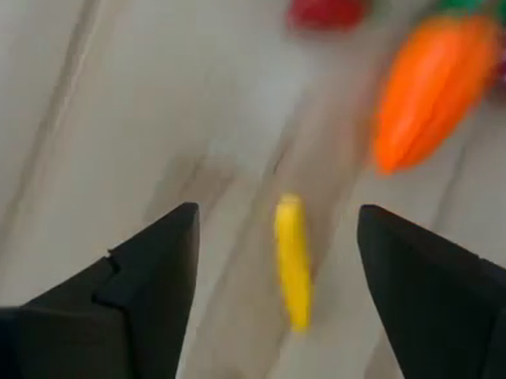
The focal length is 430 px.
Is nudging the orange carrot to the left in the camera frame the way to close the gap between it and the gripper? Yes
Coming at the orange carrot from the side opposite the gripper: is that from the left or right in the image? Right
